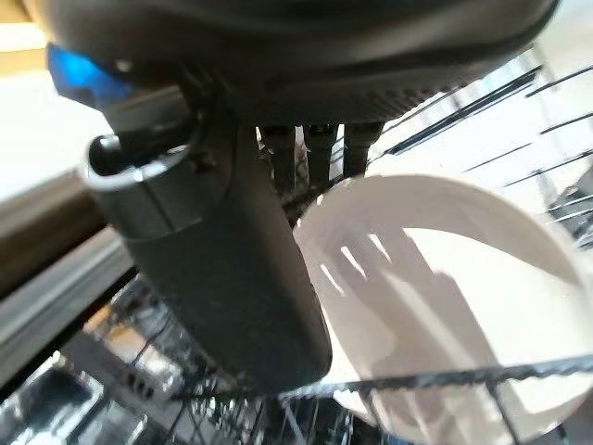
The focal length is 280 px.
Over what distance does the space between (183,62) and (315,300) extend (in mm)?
76

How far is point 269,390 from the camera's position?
10.0 centimetres

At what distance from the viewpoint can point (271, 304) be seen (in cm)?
7.5

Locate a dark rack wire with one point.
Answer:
(435, 379)

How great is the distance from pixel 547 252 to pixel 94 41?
7.63 inches

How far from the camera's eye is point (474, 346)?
17.5 cm

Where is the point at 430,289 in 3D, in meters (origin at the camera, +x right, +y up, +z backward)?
(0.095, -0.041, -0.196)

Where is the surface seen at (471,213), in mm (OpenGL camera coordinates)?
(102, 10, -161)

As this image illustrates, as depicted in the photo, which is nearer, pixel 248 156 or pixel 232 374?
pixel 248 156

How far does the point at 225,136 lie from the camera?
53mm

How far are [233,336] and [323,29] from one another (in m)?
0.07

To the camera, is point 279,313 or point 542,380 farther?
point 542,380

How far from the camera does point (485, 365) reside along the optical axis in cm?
17.0

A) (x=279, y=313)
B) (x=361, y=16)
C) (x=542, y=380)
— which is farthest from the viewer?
(x=542, y=380)

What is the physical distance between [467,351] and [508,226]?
0.08 metres

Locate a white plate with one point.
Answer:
(446,287)

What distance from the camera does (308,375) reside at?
3.93 inches

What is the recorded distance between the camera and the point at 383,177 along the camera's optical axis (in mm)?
170

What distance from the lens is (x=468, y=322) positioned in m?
0.18
